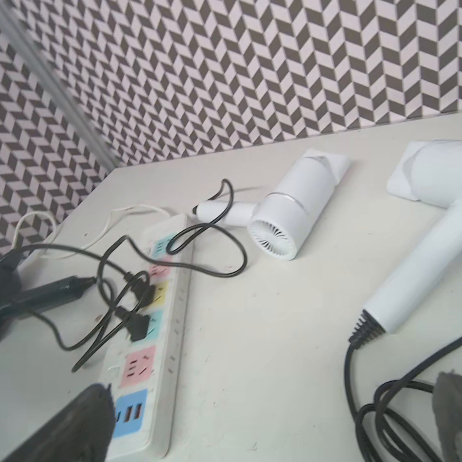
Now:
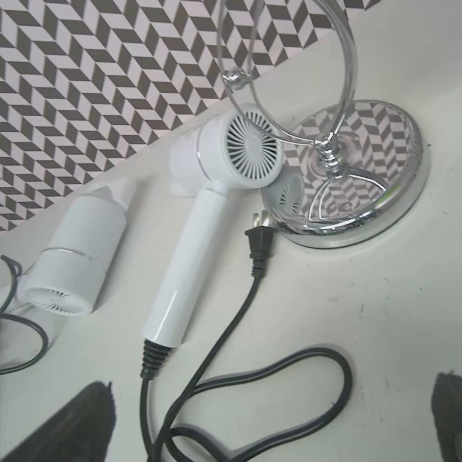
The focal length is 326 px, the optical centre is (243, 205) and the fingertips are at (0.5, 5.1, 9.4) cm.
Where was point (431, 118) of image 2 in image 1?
out of view
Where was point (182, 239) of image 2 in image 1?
[427, 243]
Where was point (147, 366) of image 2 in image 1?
[358, 336]
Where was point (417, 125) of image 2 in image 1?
out of view
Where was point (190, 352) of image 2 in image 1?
[398, 344]
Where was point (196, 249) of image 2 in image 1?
[439, 258]
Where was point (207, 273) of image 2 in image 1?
[436, 284]
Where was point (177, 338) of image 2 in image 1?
[393, 327]
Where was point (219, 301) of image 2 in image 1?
[434, 313]
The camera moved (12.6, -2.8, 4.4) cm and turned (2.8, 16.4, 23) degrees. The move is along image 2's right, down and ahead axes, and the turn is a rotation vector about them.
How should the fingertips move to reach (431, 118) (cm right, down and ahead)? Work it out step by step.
Same point in image 1: out of view, so can't triangulate
Estimated depth ≈ 27.2 cm
Right of the camera ≈ 15.6 cm
Down from the camera ≈ -6.8 cm
Offset = (right, down, depth) - fingertips = (15.6, -6.8, 27.2) - (0.5, 5.1, 9.4) = (15.1, -11.9, 17.8) cm
Between the fingers? no
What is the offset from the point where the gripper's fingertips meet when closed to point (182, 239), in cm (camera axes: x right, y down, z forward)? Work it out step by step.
Same point in image 1: (427, 243)
Lens distortion: small
Corrected for the turn = (427, 243) rotated by (-2.8, -16.4, -23) degrees = (324, 204)
Shift in x = 324 - 182 = 142 px
Pixels from centre = 324 - 243 = 81 px
Depth = (focal length × move right - pixels from centre × move ahead) / shift = (326 × 12.6 - 81 × 4.4) / 142 = (4107.6 - 356.4) / 142 = 3751.2 / 142 = 26.4 cm
Right of the camera ≈ -5.0 cm
Down from the camera ≈ 2.6 cm
Offset = (right, down, depth) - fingertips = (-5.0, 2.6, 26.4) - (0.5, 5.1, 9.4) = (-5.5, -2.5, 17.0) cm
Between the fingers? no
